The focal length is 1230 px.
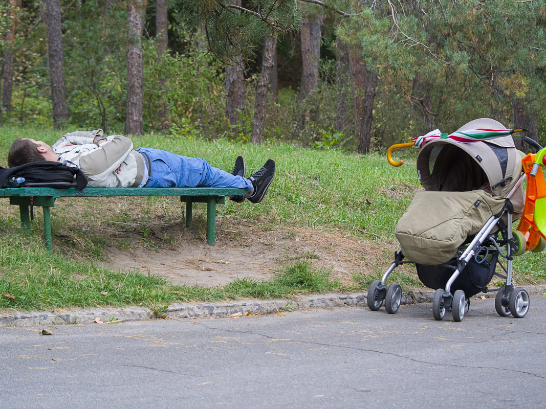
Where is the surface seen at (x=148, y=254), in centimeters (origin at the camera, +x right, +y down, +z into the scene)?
(-139, 56, 1368)

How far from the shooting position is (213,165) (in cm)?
2044

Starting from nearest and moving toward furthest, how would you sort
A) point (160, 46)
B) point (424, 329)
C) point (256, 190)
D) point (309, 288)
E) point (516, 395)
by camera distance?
point (516, 395) → point (424, 329) → point (309, 288) → point (256, 190) → point (160, 46)

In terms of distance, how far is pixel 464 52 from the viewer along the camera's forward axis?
80.0 feet

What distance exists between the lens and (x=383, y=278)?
11.1 meters

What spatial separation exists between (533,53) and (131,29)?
9.88 meters

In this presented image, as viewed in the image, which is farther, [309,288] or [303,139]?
[303,139]

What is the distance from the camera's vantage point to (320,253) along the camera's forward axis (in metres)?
14.2

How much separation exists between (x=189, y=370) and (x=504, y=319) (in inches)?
178

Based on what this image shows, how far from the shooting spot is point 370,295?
11187mm

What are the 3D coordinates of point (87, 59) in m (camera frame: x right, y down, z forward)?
(-6.45, -5.05, 42.82)

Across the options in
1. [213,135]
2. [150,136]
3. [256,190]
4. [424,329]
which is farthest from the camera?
[213,135]

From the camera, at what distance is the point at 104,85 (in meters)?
39.1

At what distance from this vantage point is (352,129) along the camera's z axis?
131 ft

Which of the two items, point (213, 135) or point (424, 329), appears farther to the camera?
point (213, 135)

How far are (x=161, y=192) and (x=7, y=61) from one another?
35819mm

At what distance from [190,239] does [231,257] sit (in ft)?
2.92

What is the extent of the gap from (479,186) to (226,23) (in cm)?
403

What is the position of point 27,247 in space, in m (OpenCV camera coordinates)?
(-2.29, 0.40, 11.48)

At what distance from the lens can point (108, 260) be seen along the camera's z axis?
12751mm

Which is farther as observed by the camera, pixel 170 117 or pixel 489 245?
pixel 170 117

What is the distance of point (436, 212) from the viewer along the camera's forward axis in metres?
10.5

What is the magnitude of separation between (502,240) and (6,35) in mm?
38104
